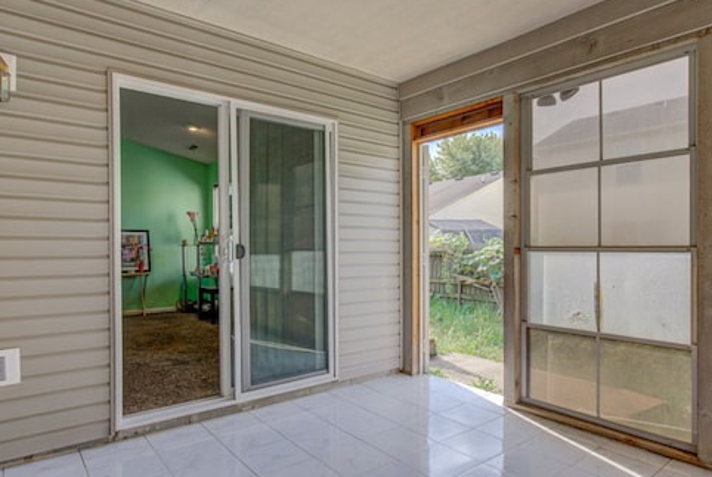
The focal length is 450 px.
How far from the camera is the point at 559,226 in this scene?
296 cm

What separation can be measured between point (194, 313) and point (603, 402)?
20.0 feet

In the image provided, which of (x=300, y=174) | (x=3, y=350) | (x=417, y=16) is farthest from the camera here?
(x=300, y=174)

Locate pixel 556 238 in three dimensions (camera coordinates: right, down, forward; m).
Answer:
(1.35, 0.00, 2.97)

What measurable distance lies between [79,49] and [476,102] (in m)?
2.61

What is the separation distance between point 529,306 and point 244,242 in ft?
6.77

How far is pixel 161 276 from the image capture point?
24.3 feet

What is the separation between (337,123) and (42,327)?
242 centimetres

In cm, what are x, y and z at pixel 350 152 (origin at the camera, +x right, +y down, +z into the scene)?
(-3, -72, 389)

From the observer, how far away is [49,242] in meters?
2.58

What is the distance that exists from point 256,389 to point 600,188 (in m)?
2.71

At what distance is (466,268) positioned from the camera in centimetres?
675

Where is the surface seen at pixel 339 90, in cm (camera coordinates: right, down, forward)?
(-13, -122, 381)

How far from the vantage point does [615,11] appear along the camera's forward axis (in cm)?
261

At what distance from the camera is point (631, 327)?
257 centimetres

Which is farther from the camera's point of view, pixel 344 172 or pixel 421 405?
pixel 344 172

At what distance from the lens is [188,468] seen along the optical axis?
2398mm

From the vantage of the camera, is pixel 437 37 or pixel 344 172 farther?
pixel 344 172

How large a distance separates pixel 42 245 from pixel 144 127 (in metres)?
4.09

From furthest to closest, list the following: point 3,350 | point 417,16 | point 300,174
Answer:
point 300,174 > point 417,16 > point 3,350

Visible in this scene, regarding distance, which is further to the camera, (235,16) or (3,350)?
(235,16)

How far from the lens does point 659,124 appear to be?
2.48 m

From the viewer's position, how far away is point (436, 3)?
276cm
